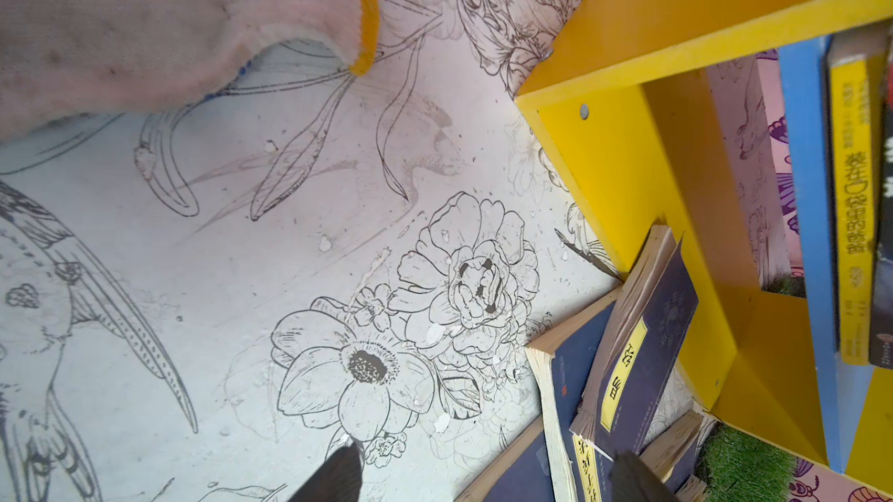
Operator: To move the yellow book at x=858, y=47 to the centre of the picture, should it be slid left or right?
Robot: left
Operator: If the yellow book at x=858, y=47 were shoved to the left across the picture, would it head toward the middle or the edge?
Robot: the middle
